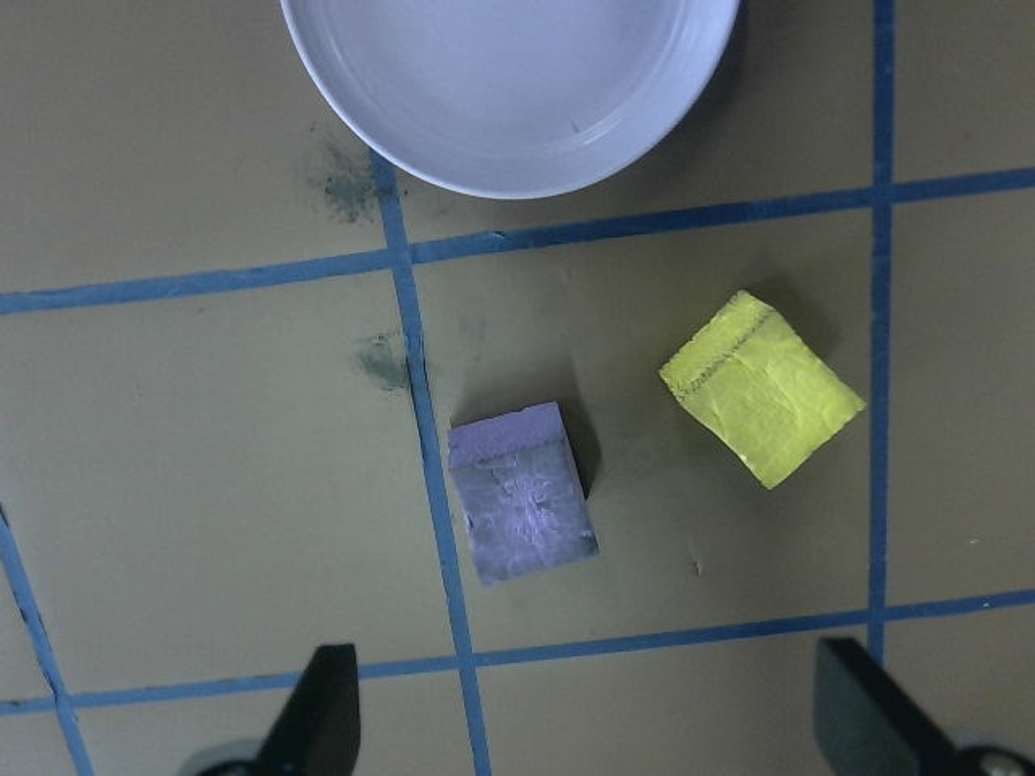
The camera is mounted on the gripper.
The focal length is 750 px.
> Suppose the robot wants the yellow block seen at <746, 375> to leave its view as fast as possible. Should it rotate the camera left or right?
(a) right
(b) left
(b) left
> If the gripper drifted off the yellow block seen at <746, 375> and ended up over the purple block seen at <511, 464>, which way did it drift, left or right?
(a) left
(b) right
(a) left
